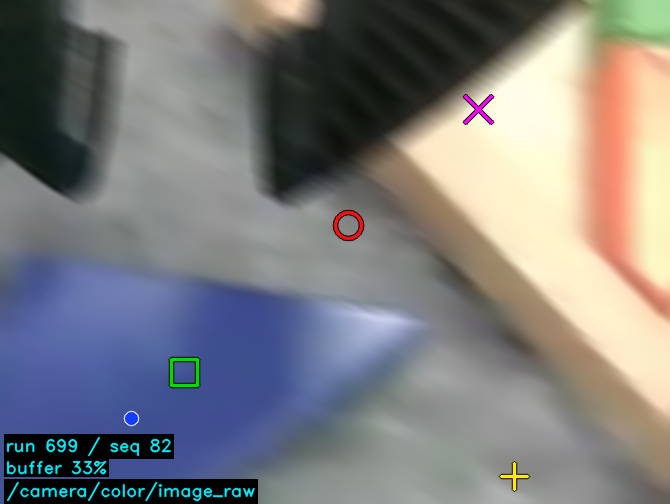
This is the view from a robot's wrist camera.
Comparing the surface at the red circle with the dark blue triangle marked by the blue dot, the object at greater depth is the surface at the red circle.
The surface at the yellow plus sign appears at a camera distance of 5 inches.
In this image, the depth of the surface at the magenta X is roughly 6 inches.
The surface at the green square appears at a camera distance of 5 inches.
